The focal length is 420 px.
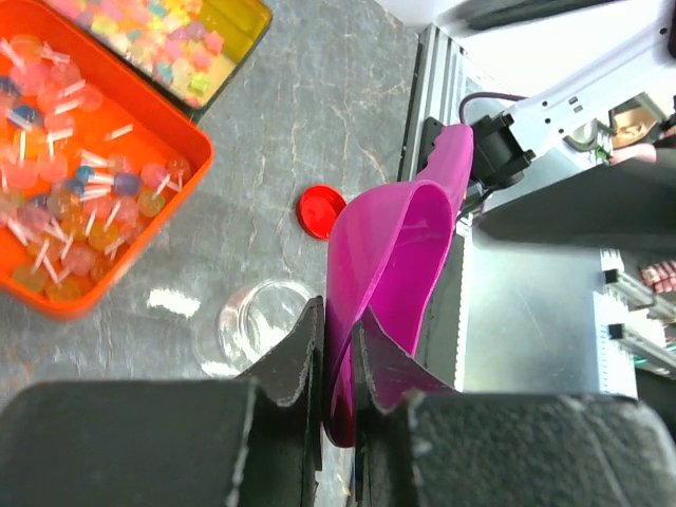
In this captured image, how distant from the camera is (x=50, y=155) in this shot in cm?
33.2

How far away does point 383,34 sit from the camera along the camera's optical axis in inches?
24.90

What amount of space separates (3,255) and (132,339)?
0.11m

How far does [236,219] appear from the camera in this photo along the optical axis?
1.373 ft

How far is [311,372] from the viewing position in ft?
0.27

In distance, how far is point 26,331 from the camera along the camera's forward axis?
0.30 meters

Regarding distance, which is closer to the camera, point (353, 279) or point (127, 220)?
point (353, 279)

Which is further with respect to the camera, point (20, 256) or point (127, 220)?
point (127, 220)

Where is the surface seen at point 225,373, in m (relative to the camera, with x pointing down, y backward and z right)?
(0.108, -0.375, -0.108)

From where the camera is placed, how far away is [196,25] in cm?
44.1

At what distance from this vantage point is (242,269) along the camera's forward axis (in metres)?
0.41

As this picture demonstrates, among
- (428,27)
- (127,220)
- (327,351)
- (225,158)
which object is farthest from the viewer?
(428,27)

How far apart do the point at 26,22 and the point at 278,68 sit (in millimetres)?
247

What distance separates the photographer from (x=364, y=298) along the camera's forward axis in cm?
11.7

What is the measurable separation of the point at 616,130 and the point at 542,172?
37.1 cm

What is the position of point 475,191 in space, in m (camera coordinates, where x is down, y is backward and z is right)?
(-0.084, -0.546, 0.174)

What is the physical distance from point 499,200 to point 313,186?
0.36m
